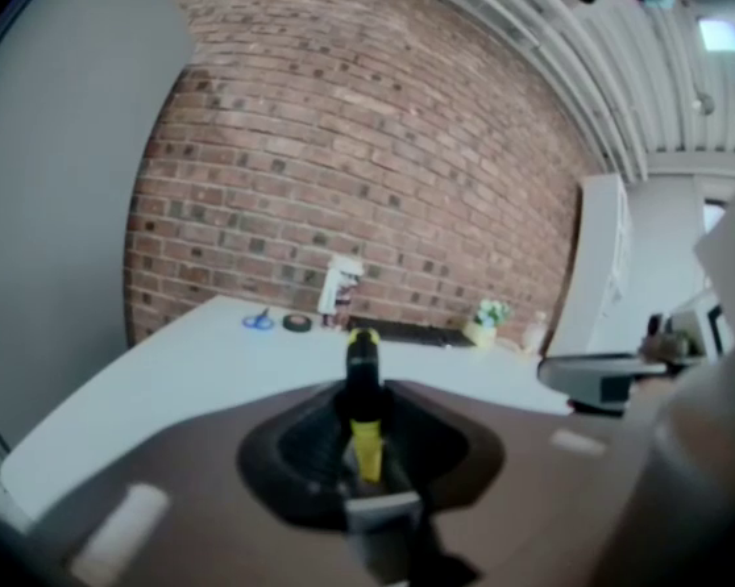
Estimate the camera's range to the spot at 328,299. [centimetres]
It's 44 cm away.
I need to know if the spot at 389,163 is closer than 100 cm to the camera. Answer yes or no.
yes
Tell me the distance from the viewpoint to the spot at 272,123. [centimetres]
It's roughly 41 cm from the lens.
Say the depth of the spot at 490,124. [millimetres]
It's roughly 588 mm from the lens.
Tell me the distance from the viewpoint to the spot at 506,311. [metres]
That's 0.64 m.
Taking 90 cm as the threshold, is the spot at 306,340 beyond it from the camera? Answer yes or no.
no
